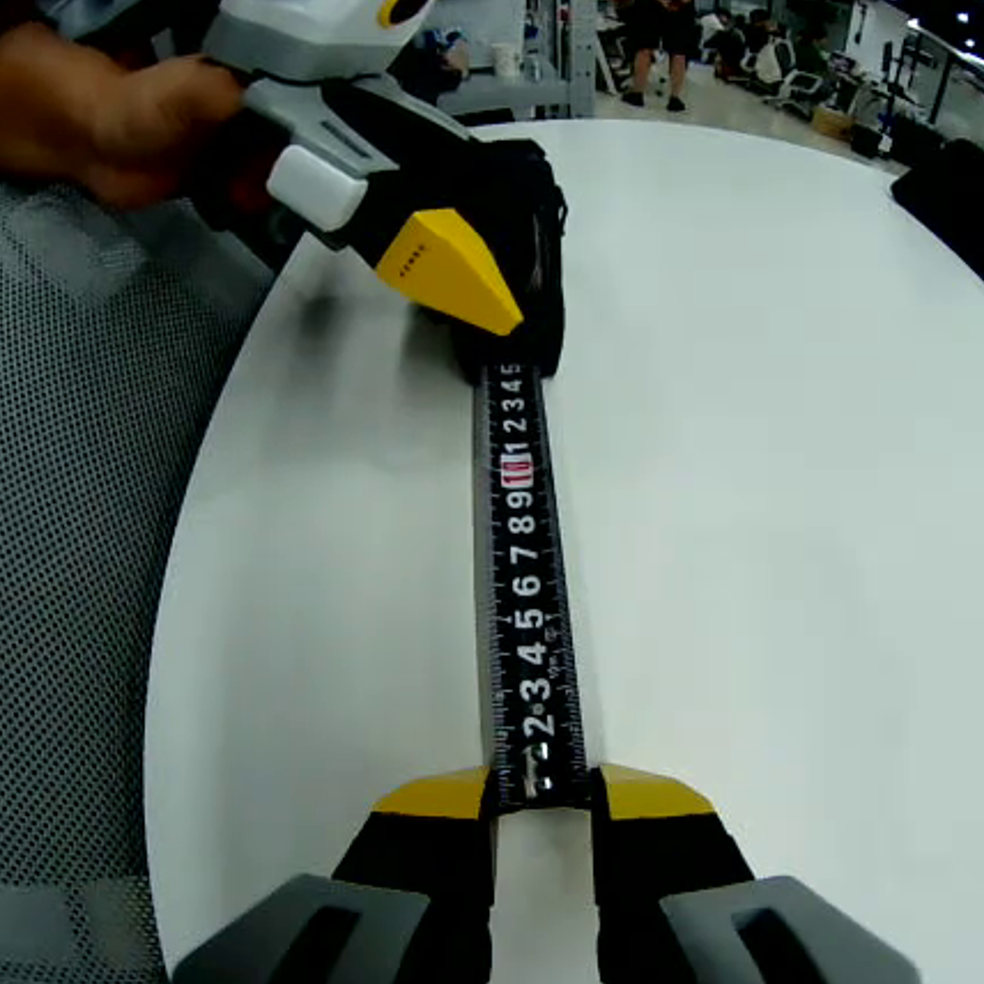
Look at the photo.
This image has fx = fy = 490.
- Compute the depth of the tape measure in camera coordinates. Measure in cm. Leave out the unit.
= 11.5
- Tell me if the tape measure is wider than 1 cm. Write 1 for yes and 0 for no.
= 1
